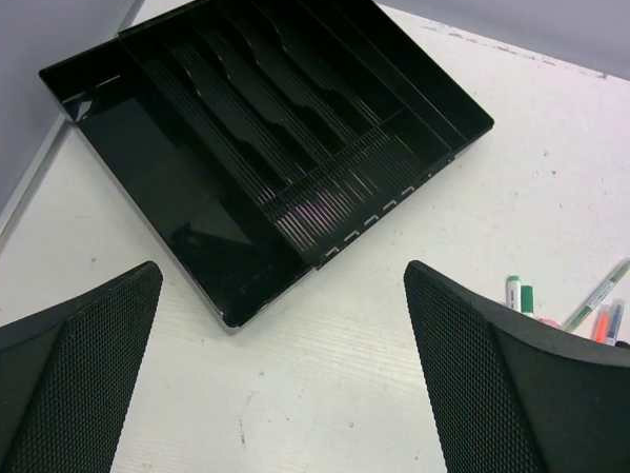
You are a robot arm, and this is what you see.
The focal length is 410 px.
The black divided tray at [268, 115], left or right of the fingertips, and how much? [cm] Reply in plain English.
Just about 2.5 cm left.

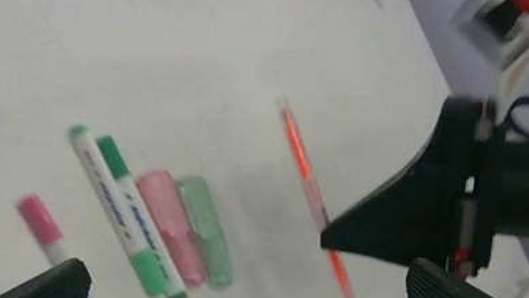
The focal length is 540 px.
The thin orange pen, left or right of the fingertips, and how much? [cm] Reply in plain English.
Just about 4.9 cm right.

